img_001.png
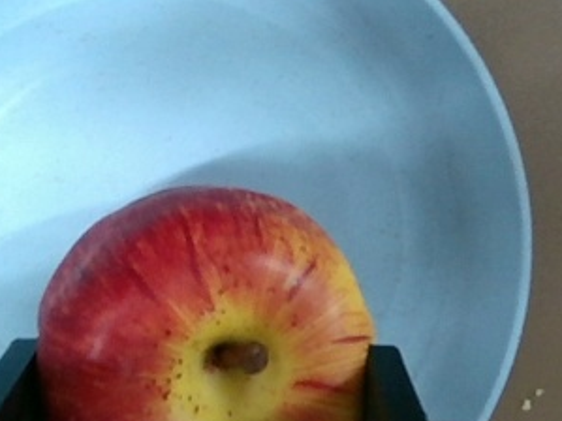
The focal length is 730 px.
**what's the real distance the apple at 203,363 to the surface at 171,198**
~3.3 cm

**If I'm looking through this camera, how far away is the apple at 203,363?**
~14.0 cm

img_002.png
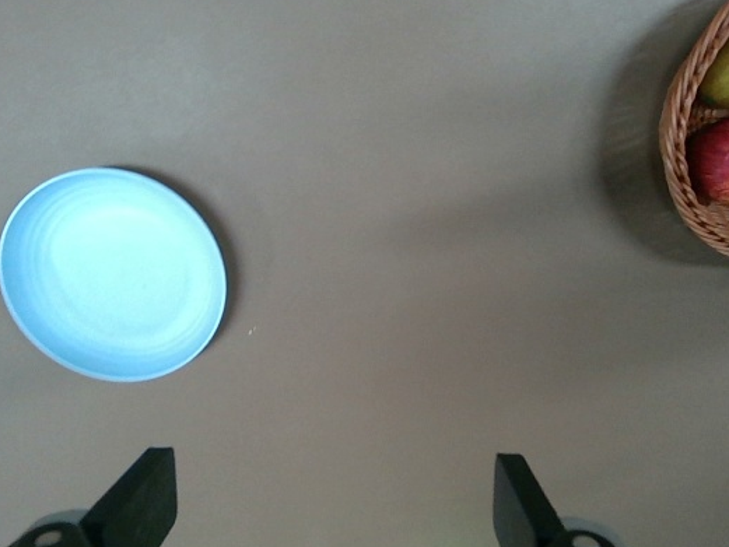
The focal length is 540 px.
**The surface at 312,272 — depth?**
~51.4 cm

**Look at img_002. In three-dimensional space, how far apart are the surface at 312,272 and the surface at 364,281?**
~5.0 cm

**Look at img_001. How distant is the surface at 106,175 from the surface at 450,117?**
~9.4 cm

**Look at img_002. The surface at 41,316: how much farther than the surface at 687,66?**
~8.7 cm

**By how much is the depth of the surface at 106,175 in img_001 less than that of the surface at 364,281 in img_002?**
32.3 cm

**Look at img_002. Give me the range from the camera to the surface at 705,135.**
~44.3 cm

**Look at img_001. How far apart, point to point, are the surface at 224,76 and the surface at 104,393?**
~9.3 cm

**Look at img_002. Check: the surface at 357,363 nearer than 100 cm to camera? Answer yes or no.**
Yes

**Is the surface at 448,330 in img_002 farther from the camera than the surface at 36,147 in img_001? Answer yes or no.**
Yes

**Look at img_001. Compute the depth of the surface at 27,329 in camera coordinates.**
~20.2 cm

